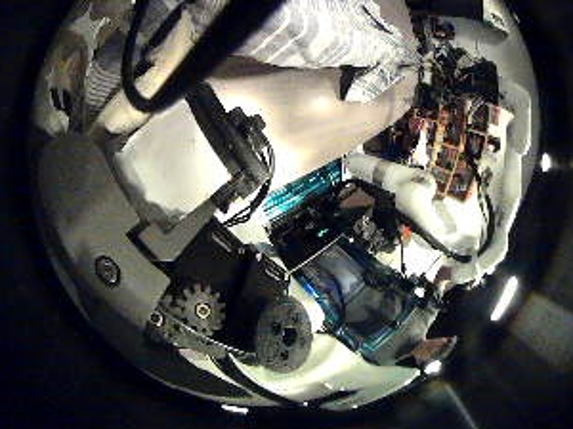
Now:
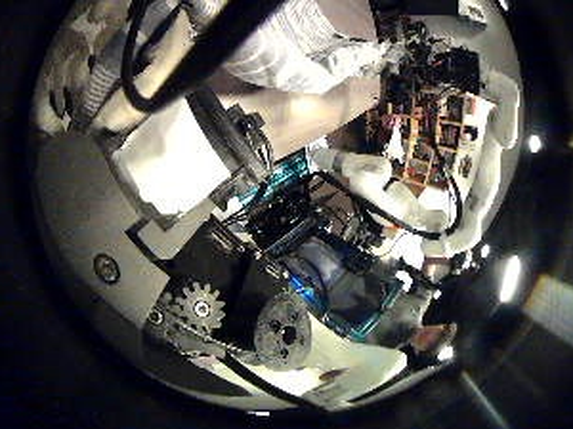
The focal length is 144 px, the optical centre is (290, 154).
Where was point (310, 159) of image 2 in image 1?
[344, 166]
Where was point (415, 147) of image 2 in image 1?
[438, 154]
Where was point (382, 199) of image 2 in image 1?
[425, 215]
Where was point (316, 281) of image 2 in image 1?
[334, 294]
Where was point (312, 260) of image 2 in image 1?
[332, 272]
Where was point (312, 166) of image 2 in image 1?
[345, 174]
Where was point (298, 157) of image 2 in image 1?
[332, 164]
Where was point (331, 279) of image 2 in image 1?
[350, 292]
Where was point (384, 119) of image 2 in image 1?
[411, 122]
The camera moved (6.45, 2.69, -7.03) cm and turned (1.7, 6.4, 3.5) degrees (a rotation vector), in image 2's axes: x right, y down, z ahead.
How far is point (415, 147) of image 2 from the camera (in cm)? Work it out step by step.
In image 1: (438, 154)
Lens distortion: too large to triangulate
Estimated depth ≈ 182.8 cm
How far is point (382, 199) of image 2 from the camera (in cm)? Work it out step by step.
In image 1: (425, 215)
Lens distortion: too large to triangulate
Estimated depth ≈ 39.6 cm
